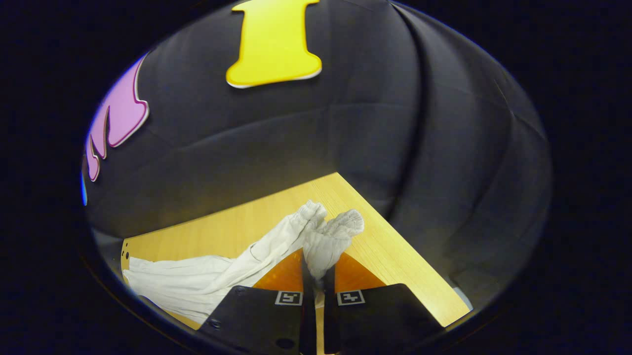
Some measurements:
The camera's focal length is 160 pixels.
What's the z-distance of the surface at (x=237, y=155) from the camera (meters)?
0.299 meters
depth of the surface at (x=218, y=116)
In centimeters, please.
23.1 centimeters
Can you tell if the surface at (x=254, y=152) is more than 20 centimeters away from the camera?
Yep
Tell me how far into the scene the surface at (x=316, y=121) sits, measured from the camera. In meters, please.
0.331 meters
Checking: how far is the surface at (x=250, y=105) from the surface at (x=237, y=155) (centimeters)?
11.9 centimeters
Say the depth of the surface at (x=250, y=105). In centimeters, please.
24.9 centimeters
